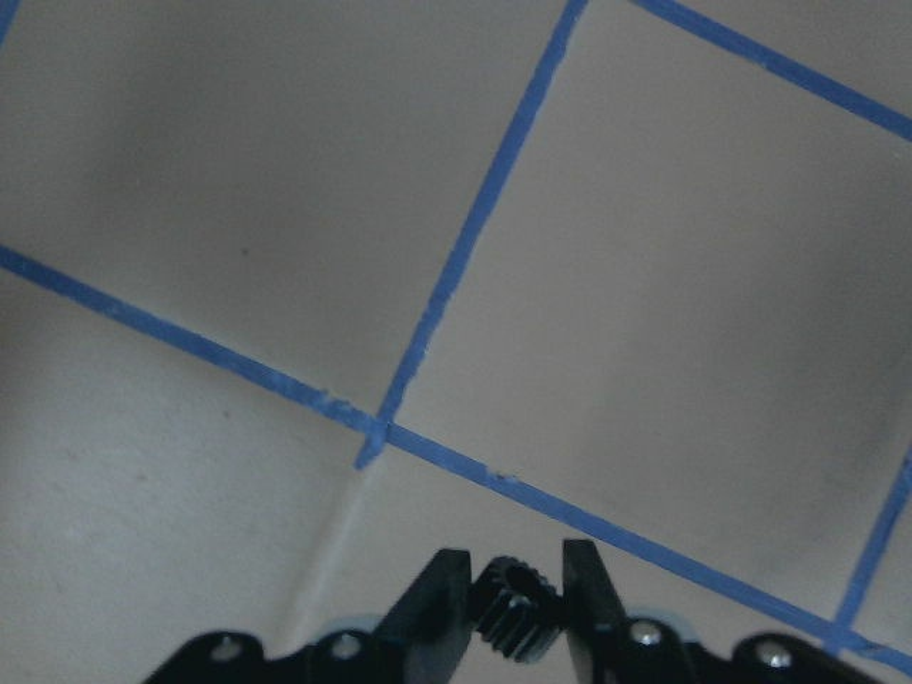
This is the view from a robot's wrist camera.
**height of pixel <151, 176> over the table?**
Its height is 0.0 cm.

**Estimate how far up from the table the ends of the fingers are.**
The tips are 15.2 cm up.

